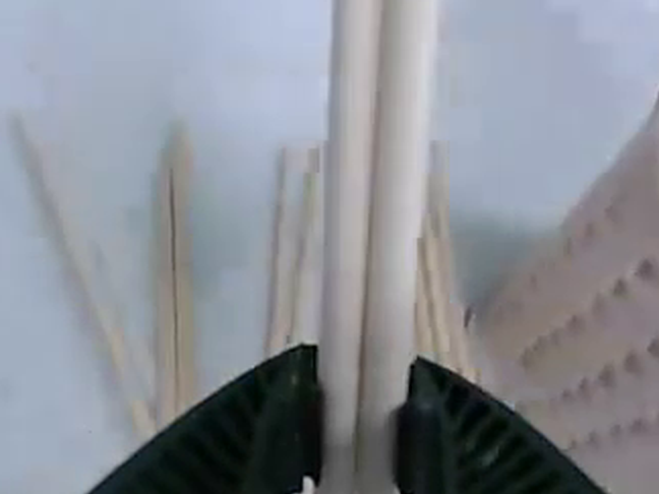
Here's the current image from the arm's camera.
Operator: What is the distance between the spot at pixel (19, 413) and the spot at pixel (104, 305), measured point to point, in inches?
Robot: 1.7 inches
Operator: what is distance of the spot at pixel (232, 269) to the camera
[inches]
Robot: 12.6 inches
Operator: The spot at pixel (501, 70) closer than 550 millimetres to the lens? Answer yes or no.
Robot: yes
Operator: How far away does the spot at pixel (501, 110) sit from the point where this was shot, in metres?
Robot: 0.354 metres
